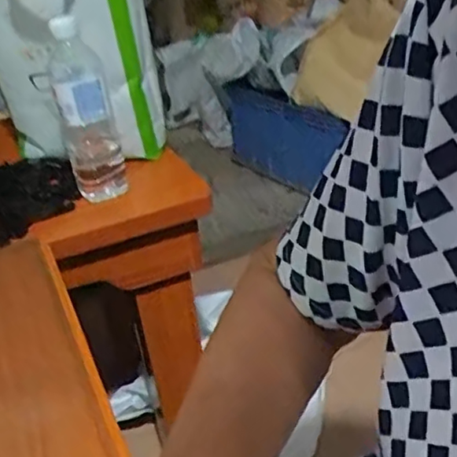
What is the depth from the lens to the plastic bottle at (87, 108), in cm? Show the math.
Edges: (63, 14), (107, 200)
Actual size across the line of sight ≈ 23.1 cm
Size in pixels = √((107 − 63)² + (200 − 14)²) = 191 px
Focal length ≈ 600 px
Depth = focal length × actual size ÷ size in pixels = 600 × 23.1 ÷ 191 = 72.6 cm
